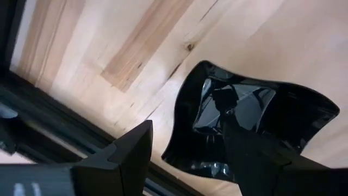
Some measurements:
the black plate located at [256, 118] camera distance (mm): 141
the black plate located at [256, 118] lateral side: right
